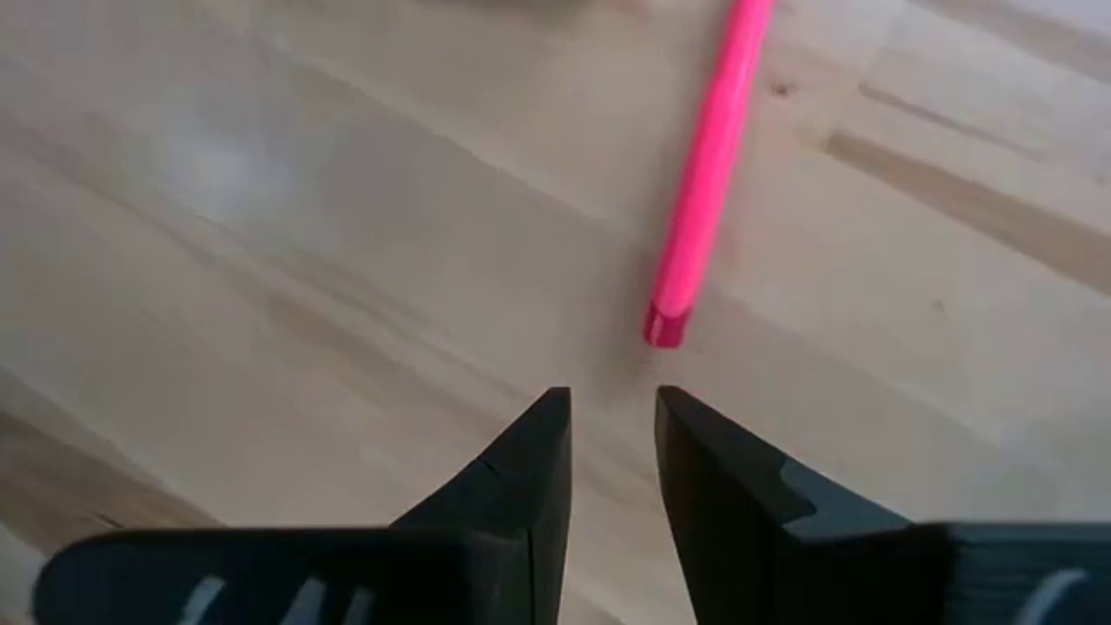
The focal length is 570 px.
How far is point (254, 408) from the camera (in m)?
0.17
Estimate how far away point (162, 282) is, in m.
0.18
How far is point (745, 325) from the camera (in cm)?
15.0
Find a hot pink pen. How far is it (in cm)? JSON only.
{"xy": [703, 191], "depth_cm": 14.6}
